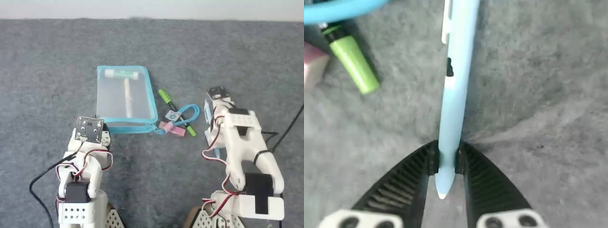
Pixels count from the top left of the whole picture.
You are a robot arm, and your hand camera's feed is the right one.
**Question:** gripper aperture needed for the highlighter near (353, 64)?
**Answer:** 1.1 cm

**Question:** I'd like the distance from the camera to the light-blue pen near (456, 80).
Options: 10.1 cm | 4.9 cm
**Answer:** 10.1 cm

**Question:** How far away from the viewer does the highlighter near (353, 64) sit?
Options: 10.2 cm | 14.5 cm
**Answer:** 10.2 cm

